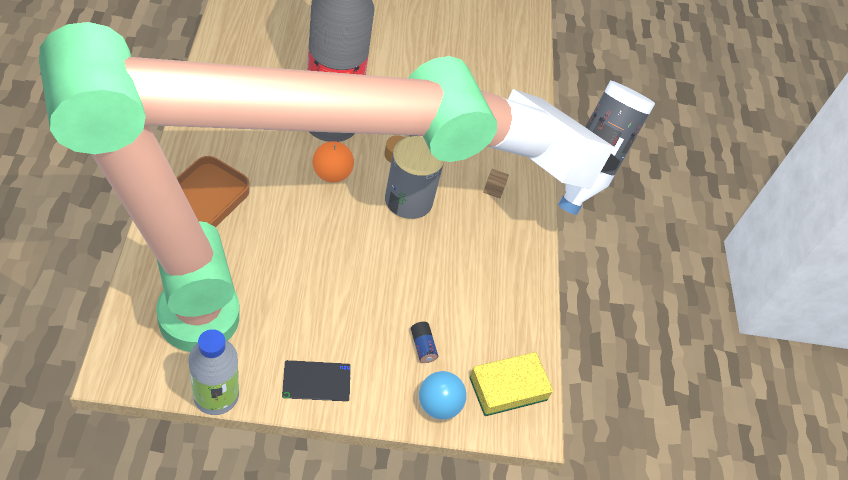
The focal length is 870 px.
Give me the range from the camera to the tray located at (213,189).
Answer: Roughly 1.278 m from the viewpoint.
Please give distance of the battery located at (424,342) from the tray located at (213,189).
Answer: I get 0.394 m.
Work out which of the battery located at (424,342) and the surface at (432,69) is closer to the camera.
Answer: The surface at (432,69) is closer to the camera.
